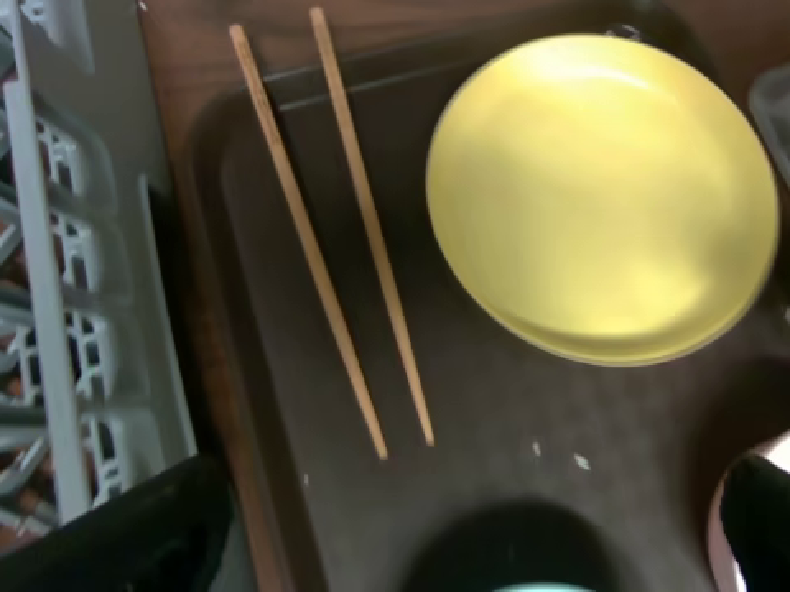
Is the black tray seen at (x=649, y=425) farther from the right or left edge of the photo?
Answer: left
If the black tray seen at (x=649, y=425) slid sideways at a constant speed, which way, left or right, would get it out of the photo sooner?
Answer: right
